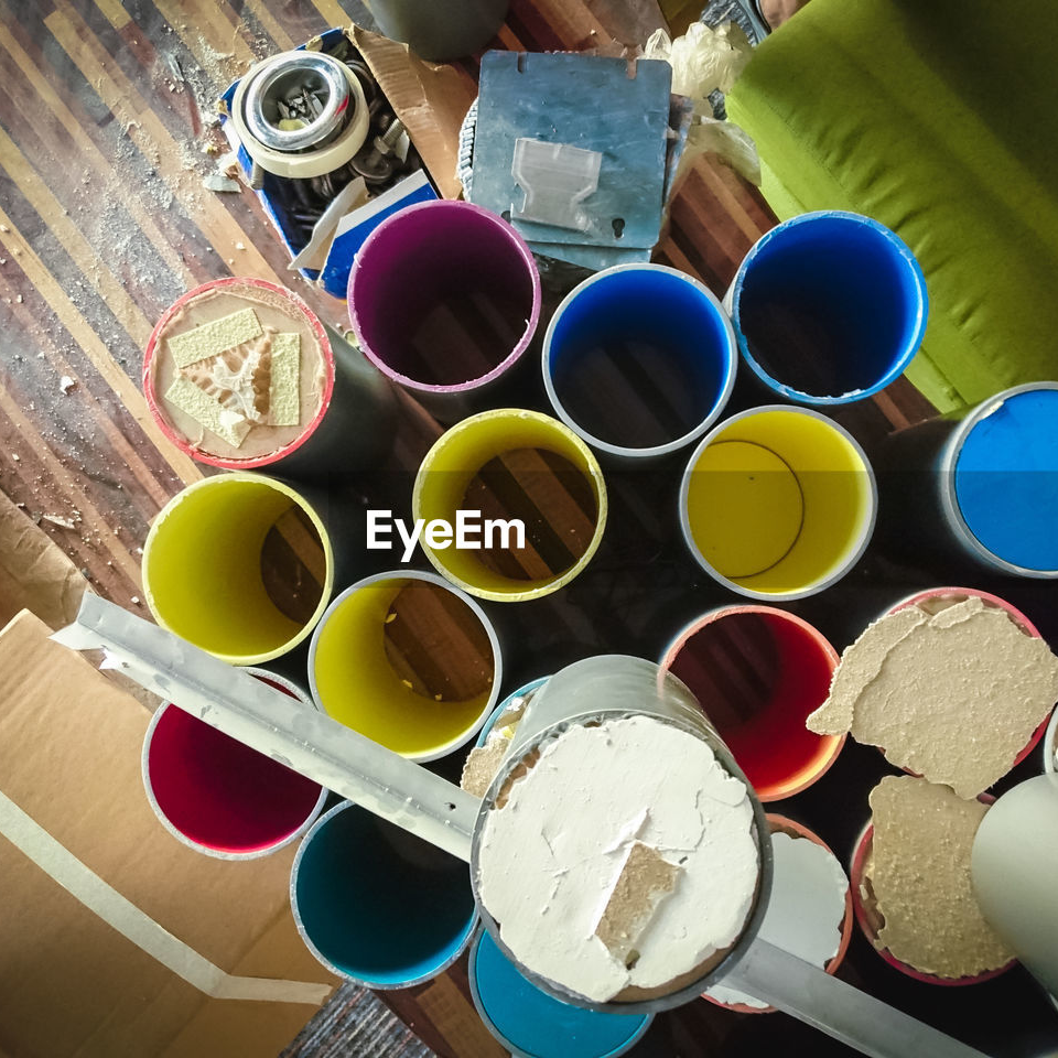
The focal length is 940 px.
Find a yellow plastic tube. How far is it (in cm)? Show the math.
Position in the image: (777, 503)
Opposite edges: (687, 542), (867, 463)
Apparent size = √((867 - 687)² + (542 - 463)²) = 197 px
Real size ≈ 12.2 cm
Depth = focal length × real size / apparent size = 940 × 12.2 / 197 = 58.2 cm
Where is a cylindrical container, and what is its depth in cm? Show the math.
Position in the image: (593, 709)
Opposite edges: (586, 660), (669, 1007)
Apparent size = √((669 - 586)² + (1007 - 660)²) = 357 px
Real size ≈ 13.4 cm
Depth = focal length × real size / apparent size = 940 × 13.4 / 357 = 35.3 cm
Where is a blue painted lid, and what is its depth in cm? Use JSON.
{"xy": [1049, 478], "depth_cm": 49.7}
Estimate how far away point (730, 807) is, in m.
0.34
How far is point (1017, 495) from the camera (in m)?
0.50
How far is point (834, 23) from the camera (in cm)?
53.9
